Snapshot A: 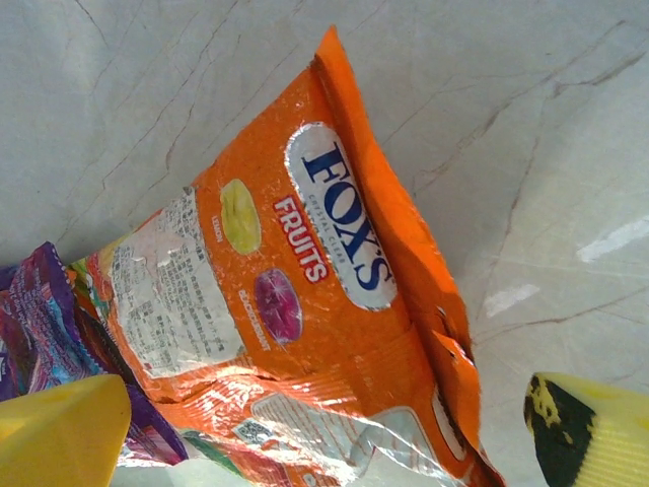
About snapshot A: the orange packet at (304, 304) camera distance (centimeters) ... 9.3
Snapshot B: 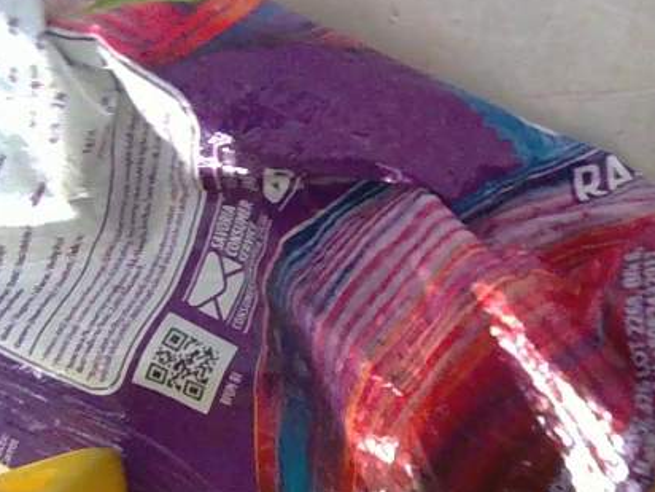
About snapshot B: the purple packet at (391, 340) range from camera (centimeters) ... 6.3
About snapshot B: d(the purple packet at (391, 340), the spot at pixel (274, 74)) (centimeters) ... 3.3
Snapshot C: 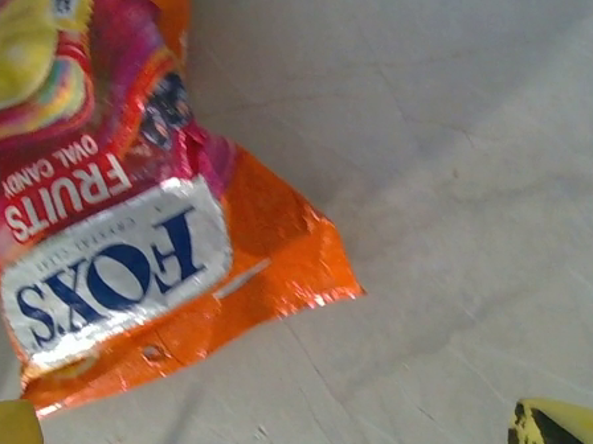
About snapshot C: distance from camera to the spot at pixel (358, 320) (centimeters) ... 16.0
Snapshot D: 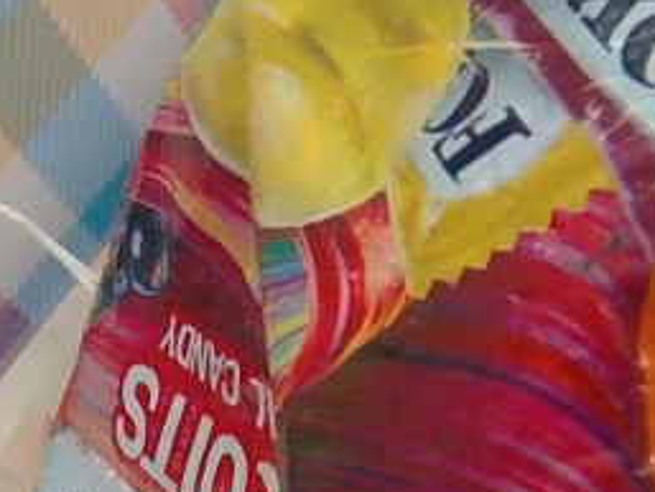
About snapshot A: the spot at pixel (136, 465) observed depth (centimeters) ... 20.4
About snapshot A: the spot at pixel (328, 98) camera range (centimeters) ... 8.6
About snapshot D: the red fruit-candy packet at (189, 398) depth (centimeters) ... 11.2
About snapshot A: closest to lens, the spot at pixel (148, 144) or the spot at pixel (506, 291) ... spot at pixel (506, 291)
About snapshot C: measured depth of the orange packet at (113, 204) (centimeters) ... 14.6
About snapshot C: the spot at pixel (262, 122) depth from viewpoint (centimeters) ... 16.8
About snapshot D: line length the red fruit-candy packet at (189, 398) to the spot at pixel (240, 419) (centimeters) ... 0.9
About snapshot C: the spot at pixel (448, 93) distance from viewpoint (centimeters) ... 14.9
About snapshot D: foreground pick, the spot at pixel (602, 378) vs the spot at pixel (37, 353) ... spot at pixel (602, 378)
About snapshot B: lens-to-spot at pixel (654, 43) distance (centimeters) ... 6.7
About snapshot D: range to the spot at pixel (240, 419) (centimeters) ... 10.6
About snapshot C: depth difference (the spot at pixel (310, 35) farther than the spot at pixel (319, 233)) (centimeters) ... 2.8
